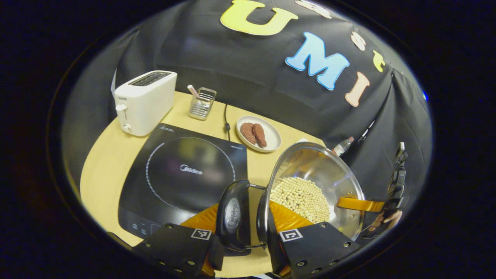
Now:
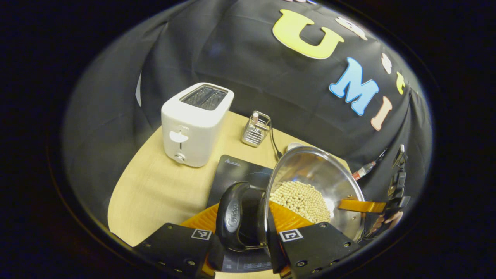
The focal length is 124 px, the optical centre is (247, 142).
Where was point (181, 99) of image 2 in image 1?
[131, 83]
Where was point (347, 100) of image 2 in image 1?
[310, 74]
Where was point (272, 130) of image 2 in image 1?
[226, 106]
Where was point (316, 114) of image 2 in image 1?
[275, 89]
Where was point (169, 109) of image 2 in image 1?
[120, 90]
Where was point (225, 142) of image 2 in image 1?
[174, 117]
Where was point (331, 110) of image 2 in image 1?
[293, 85]
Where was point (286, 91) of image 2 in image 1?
[238, 68]
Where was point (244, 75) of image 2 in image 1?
[196, 60]
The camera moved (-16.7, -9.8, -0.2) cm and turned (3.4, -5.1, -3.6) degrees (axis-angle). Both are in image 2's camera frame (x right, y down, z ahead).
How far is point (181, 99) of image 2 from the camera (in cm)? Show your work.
Same point in image 1: (131, 83)
Lens distortion: too large to triangulate
Depth by eye ≈ 23.8 cm
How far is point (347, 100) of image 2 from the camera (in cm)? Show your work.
Same point in image 1: (310, 74)
Lens distortion: too large to triangulate
Depth by eye ≈ 51.4 cm
